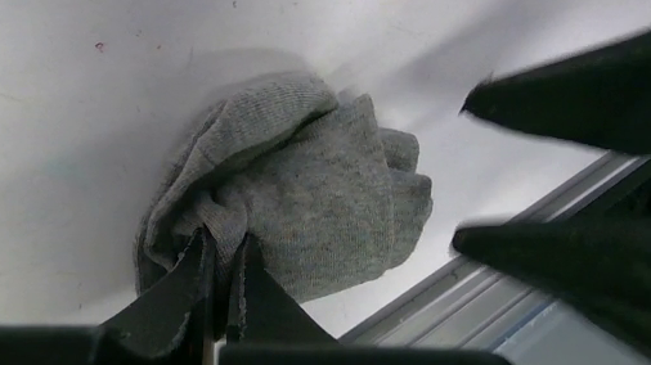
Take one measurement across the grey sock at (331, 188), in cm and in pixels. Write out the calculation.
Physical size ≈ 8.7 cm
Edge pixels: (165, 179), (429, 194)
Size in pixels = √((429 − 165)² + (194 − 179)²) = 264 px
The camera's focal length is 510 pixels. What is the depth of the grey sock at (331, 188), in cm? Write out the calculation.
Distance = focal length × physical size ÷ size in pixels = 510 × 8.7 ÷ 264 = 16.8 cm
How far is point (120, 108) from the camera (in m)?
0.151
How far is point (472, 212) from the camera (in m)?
0.256
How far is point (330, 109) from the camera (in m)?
0.173
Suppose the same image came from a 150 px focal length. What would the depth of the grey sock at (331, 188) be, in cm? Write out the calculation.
Distance = focal length × physical size ÷ size in pixels = 150 × 8.7 ÷ 264 = 4.9 cm
